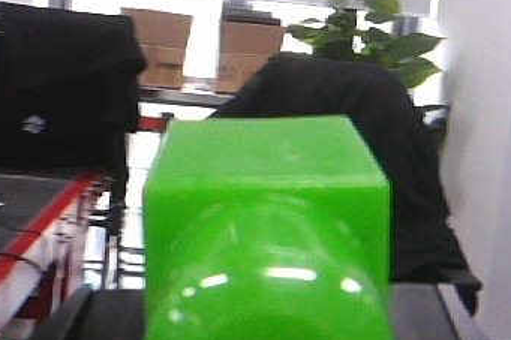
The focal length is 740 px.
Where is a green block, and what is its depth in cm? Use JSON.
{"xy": [270, 202], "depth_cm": 9.3}
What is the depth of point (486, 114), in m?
2.437
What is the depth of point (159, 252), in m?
0.094
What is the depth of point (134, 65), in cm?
178.0
